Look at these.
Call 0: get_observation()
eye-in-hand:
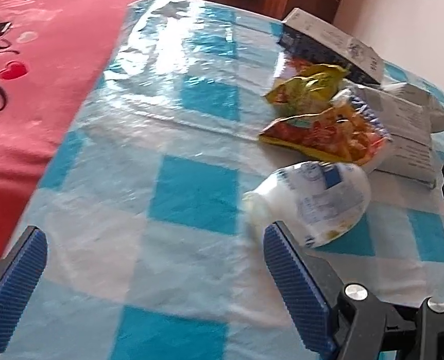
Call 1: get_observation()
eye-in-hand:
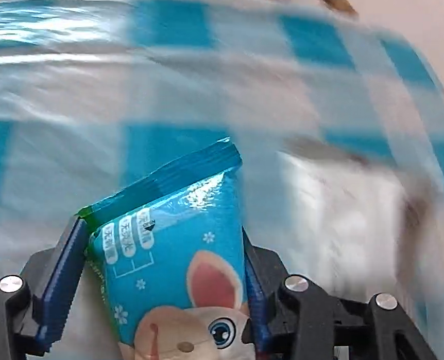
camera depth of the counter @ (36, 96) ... 5.6 inches
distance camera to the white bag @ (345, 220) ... 6.3 inches
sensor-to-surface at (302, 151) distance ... 6.8 inches
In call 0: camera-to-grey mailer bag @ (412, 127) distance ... 11.2 inches
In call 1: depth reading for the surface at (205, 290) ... 3.6 inches
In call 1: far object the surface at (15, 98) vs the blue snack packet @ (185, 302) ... the surface at (15, 98)
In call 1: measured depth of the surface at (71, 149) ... 5.4 inches
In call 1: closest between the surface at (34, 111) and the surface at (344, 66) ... the surface at (34, 111)
